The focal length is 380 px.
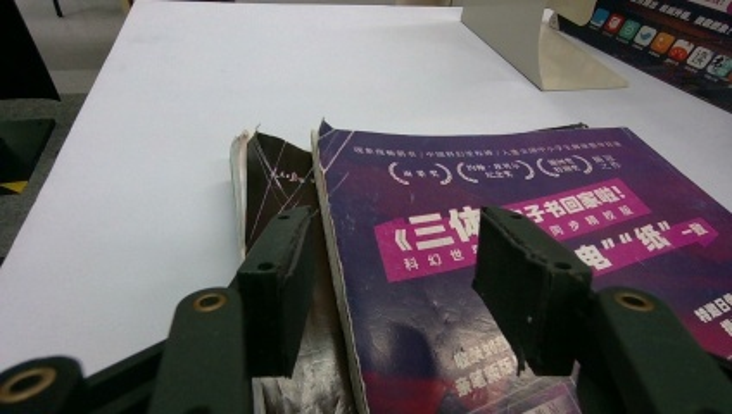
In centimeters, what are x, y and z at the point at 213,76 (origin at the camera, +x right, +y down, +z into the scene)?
(-9.9, -8.5, 24.1)

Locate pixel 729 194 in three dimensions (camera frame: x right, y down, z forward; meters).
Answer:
(0.201, -0.007, 0.206)

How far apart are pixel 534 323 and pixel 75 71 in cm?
191.1

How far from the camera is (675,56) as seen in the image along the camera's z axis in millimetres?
294

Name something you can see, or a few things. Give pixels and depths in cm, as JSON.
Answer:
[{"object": "purple cover", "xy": [518, 199], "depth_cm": 16.9}, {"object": "darker magazine", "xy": [277, 173], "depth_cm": 16.0}]

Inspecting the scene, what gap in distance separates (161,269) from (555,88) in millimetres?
279

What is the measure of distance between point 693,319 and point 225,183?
0.197 metres

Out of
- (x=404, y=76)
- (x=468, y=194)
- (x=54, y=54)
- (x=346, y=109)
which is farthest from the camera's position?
(x=54, y=54)

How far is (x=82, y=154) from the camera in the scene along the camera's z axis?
0.178 meters

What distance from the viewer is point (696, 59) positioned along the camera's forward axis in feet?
0.929

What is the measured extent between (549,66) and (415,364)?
0.939ft

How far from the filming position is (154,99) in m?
0.216

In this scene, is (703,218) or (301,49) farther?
(301,49)

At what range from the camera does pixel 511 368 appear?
0.373ft

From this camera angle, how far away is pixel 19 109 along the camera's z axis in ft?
4.174

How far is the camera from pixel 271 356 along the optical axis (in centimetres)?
7.2

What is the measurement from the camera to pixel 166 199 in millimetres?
163

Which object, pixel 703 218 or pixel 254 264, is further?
pixel 703 218
